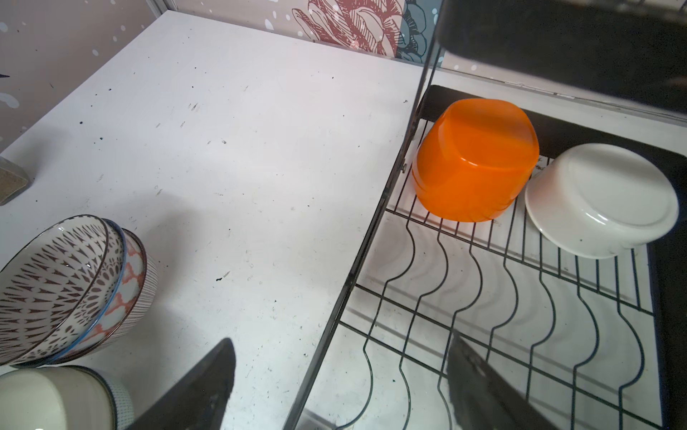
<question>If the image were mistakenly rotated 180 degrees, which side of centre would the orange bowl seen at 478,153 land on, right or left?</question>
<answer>Left.</answer>
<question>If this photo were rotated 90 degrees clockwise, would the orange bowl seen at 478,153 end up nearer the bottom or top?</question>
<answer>Bottom.</answer>
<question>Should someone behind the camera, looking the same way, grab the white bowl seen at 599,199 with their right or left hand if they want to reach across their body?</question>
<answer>Left.</answer>
